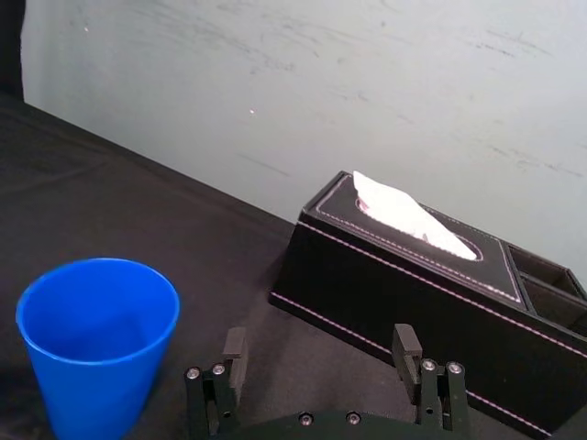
Input: What depth would a depth sensor at the camera report for the spot at (59, 230) in centimeters?
Output: 31.1 cm
Input: Between the spot at (279, 337) and the spot at (128, 54), what's the distance in centimeters?
Output: 69.5 cm
Input: Estimate how far from the lens the spot at (337, 379) is. Answer in centimeters.
Output: 26.6 cm
Input: How far does the camera sit from the spot at (373, 350) in centimeters?
Output: 29.4 cm
Input: What's the camera's distance to the spot at (128, 54) in centimeters?
Output: 72.1 cm
Input: how much behind the spot at (235, 345) is the spot at (279, 337)
Answer in centimeters.
Output: 12.2 cm
